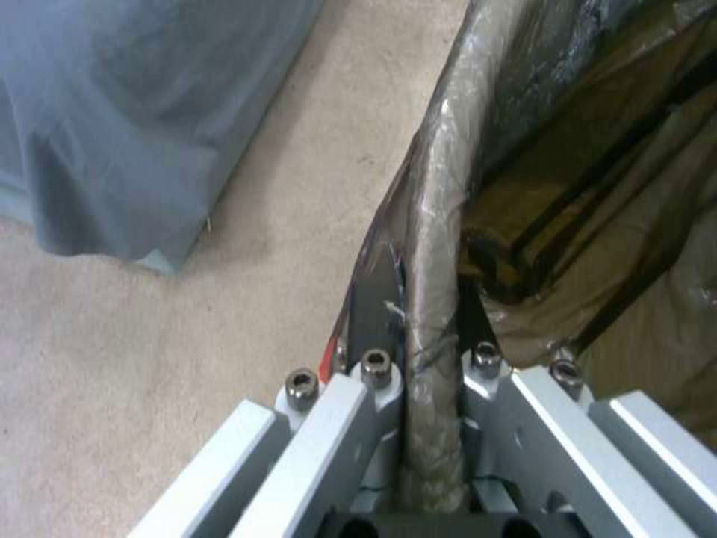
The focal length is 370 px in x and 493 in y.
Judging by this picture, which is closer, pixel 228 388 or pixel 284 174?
pixel 228 388

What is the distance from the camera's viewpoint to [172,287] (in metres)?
0.57

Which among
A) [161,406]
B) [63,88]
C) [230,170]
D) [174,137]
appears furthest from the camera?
[230,170]

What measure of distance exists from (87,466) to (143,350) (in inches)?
4.93

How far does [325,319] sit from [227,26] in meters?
0.33

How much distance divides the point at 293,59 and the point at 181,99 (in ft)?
1.26

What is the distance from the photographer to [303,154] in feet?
2.22

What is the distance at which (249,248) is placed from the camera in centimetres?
59.2

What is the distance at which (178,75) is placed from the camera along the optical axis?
428 millimetres

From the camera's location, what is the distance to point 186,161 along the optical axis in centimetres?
43.4

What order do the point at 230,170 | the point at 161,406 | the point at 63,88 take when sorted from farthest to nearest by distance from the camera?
the point at 230,170, the point at 161,406, the point at 63,88

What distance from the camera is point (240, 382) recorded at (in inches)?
19.64

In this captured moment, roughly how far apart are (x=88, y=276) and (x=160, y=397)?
232mm

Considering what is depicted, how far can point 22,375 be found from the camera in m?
0.52

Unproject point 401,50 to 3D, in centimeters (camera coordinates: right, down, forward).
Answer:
(9.3, -36.6, 79.5)

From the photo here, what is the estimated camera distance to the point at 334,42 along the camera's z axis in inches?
32.44

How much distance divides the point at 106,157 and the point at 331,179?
0.35 metres

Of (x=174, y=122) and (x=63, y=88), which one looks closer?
(x=63, y=88)

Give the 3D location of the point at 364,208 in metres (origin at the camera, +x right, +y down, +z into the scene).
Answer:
(0.010, -0.082, 0.610)

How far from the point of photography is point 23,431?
0.48 metres

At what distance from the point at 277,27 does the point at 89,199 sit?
37.1cm

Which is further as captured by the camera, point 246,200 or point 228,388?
point 246,200

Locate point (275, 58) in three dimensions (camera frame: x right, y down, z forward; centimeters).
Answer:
(-14.4, -27.8, 62.6)
